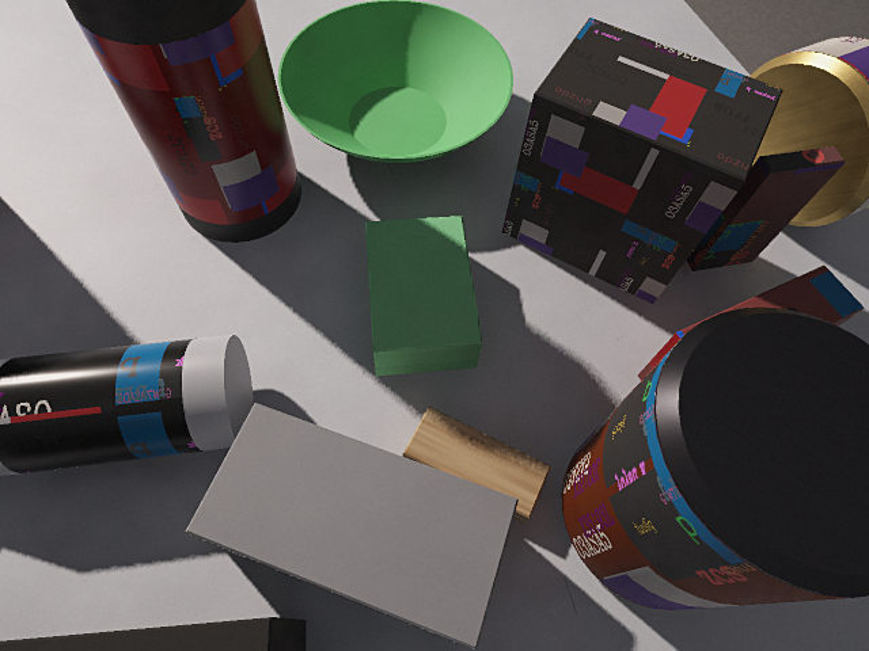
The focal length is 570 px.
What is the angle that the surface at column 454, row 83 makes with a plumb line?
Approximately 50°.
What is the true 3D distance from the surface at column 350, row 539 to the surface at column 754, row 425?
Approximately 12 centimeters.
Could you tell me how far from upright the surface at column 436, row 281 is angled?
Approximately 90°.
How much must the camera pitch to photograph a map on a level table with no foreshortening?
Approximately 28°.
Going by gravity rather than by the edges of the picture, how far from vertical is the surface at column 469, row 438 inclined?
Approximately 90°.
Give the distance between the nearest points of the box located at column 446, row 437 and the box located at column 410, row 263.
Approximately 2 centimeters.
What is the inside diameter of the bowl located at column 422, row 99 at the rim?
Approximately 12 centimeters.
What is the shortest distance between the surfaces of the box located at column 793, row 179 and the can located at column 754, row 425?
Approximately 9 centimeters.
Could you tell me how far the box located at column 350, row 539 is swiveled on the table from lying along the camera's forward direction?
Approximately 74°.
